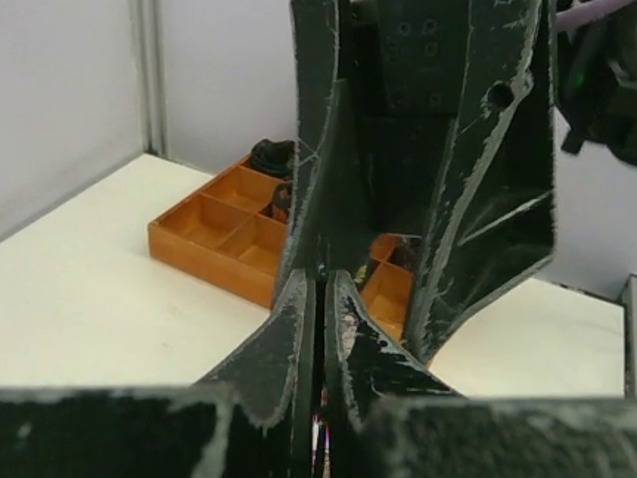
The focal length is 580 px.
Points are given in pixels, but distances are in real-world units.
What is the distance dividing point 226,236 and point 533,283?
38.1 cm

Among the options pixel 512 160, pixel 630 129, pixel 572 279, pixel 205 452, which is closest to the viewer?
pixel 205 452

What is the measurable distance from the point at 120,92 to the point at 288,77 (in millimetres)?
254

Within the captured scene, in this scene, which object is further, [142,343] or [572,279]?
[572,279]

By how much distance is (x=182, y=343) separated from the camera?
23.16 inches

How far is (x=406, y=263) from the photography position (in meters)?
0.638

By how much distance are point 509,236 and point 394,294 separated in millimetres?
458

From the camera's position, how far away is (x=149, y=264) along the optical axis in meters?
0.680

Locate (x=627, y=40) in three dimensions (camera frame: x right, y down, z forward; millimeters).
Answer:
(135, -87, 243)

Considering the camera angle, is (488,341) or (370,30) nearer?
(370,30)

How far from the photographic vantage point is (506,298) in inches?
27.11

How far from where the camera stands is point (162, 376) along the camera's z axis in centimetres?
55.2

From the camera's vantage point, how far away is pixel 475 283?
0.184 meters

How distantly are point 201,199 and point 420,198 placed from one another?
21.36 inches

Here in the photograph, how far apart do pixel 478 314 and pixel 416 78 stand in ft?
1.648

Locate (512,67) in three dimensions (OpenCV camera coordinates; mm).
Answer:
(57, -50, 164)

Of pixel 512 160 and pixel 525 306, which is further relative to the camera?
pixel 525 306

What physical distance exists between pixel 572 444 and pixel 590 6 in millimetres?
243

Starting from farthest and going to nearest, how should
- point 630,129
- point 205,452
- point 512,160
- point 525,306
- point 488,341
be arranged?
1. point 525,306
2. point 488,341
3. point 630,129
4. point 512,160
5. point 205,452

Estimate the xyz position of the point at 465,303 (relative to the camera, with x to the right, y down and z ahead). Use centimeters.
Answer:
(4.5, 2.0, 17.8)

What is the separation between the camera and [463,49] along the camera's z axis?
19.0 cm

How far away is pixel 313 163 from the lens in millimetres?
194

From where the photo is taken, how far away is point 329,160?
0.633ft
